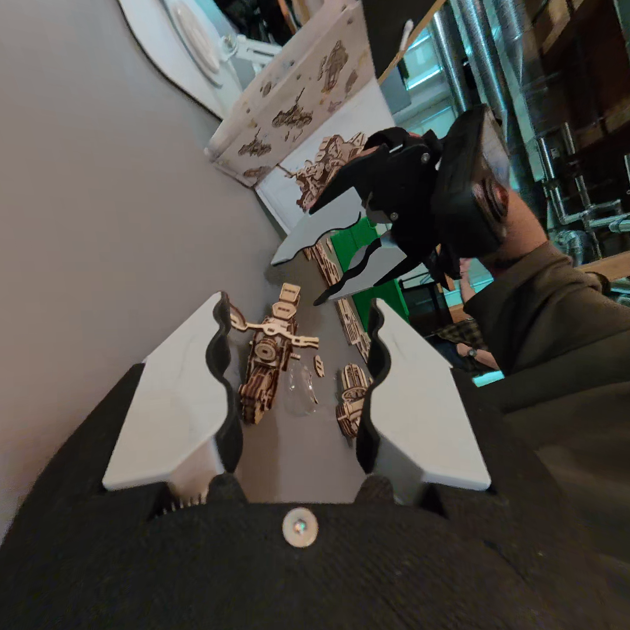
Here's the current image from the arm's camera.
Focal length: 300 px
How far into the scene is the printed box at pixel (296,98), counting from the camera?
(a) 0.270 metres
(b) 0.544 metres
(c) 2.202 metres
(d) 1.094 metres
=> a
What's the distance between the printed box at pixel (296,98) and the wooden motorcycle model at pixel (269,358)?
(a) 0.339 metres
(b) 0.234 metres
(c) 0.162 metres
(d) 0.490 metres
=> b
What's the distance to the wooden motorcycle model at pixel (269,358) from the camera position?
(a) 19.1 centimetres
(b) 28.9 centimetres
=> a
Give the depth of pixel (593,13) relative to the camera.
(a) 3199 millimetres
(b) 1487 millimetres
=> a
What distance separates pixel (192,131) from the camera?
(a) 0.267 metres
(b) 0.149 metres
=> a
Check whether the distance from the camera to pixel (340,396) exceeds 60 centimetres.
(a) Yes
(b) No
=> b
